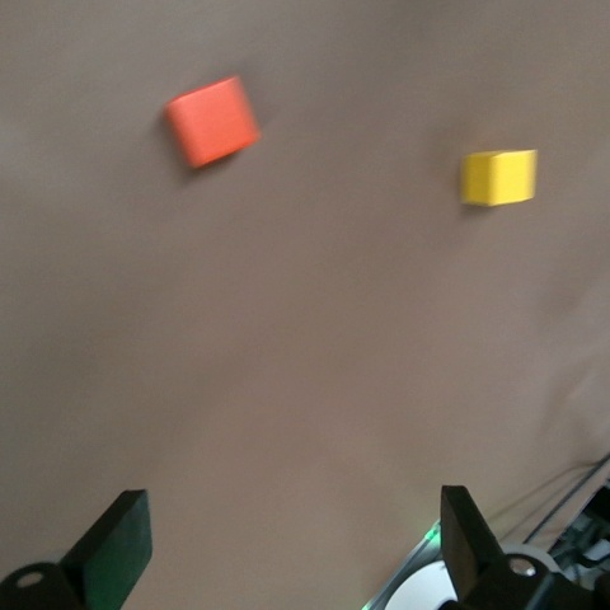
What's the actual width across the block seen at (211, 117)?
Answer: I'd say 6.1 cm.
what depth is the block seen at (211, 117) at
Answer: I'd say 37.3 cm.
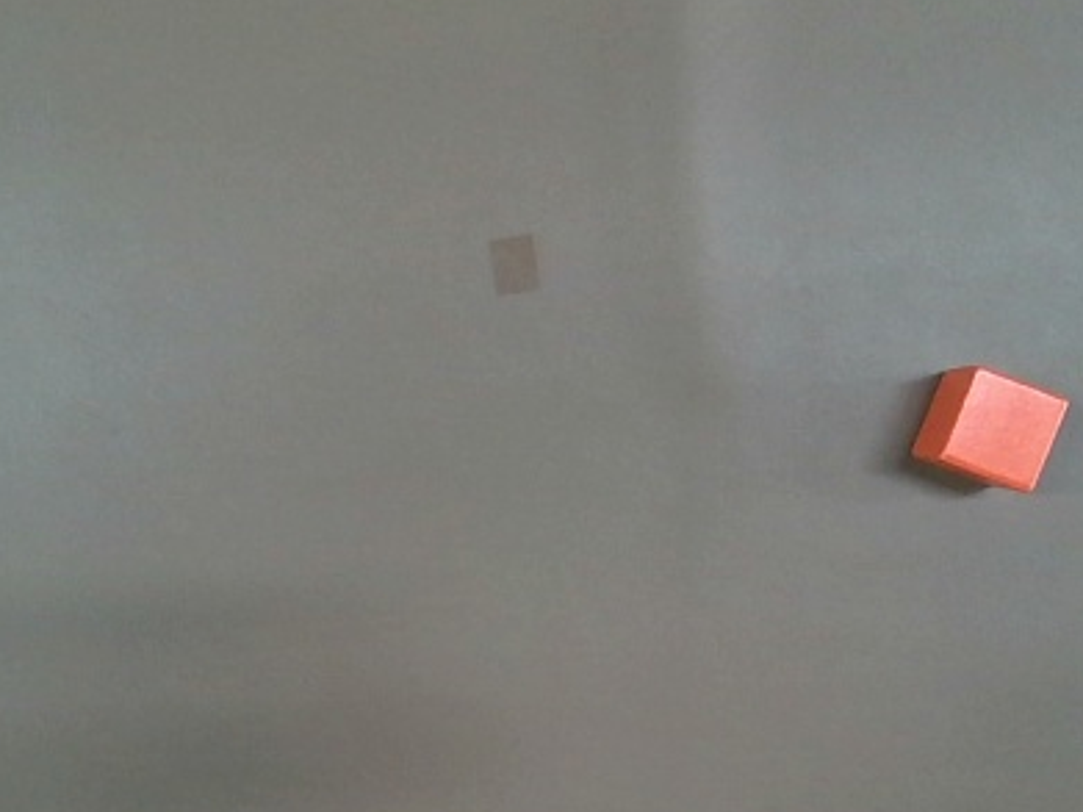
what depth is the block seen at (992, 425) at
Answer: I'd say 52.7 cm.
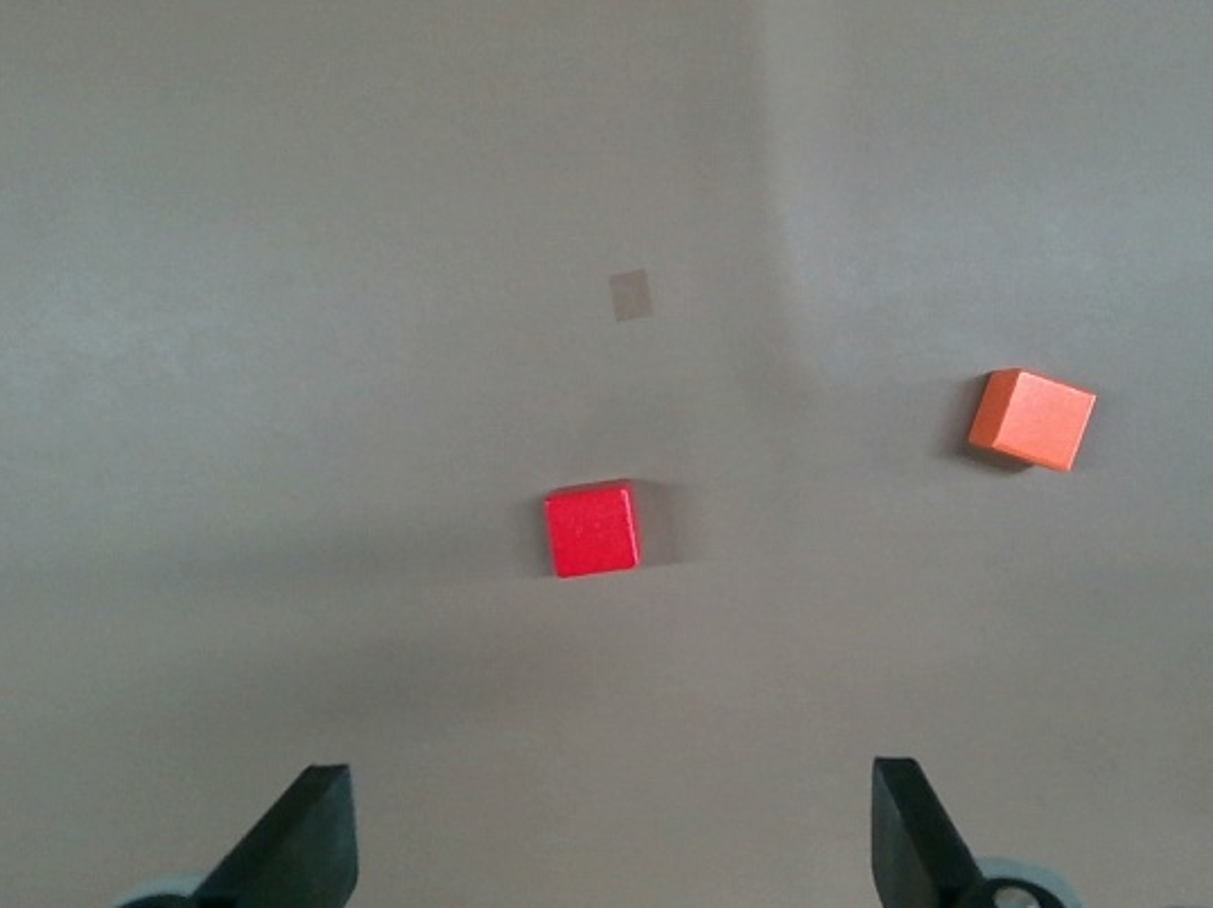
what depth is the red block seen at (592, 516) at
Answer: I'd say 51.9 cm.
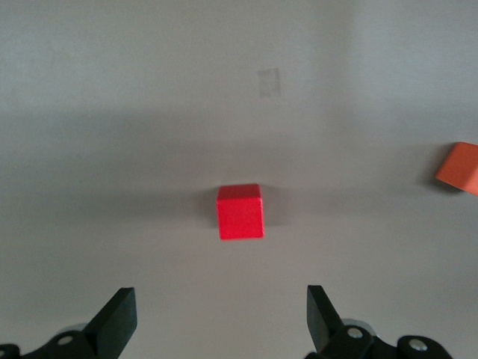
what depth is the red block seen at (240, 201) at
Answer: I'd say 31.1 cm.
